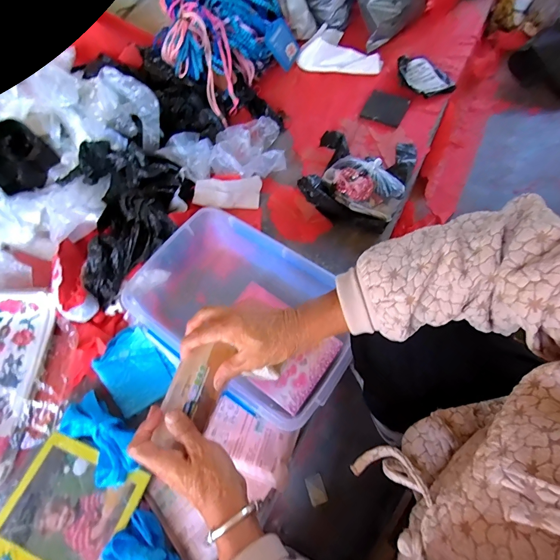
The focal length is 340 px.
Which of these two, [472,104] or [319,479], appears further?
[472,104]

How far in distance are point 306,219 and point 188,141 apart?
0.33 metres

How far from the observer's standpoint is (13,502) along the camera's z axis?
0.52 metres

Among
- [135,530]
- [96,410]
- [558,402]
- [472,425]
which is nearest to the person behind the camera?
[558,402]

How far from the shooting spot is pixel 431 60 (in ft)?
3.17

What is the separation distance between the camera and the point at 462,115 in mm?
1075

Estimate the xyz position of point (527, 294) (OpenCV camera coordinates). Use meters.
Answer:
(0.177, 0.010, 0.243)

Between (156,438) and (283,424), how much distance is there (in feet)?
0.59

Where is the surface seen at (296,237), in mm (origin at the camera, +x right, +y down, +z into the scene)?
(35, -92, 731)

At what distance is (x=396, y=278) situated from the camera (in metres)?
0.31

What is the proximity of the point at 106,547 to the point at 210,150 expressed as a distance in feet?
2.30

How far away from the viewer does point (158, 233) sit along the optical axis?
0.62 metres

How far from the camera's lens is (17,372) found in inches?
23.58

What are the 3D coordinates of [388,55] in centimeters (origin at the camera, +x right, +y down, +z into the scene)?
(31.2, -64.7, 97.9)

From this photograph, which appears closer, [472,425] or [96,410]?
[472,425]

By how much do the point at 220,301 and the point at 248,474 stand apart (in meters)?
0.30

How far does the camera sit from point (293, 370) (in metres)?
0.57

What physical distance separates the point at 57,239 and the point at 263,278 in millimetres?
396

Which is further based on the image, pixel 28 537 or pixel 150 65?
pixel 150 65

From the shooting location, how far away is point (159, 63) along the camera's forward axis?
87.1 cm

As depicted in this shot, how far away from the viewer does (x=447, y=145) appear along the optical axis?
101.1cm

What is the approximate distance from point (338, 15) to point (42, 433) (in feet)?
4.00

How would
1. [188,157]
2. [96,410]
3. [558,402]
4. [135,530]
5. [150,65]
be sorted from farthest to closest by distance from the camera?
[150,65] → [188,157] → [96,410] → [135,530] → [558,402]
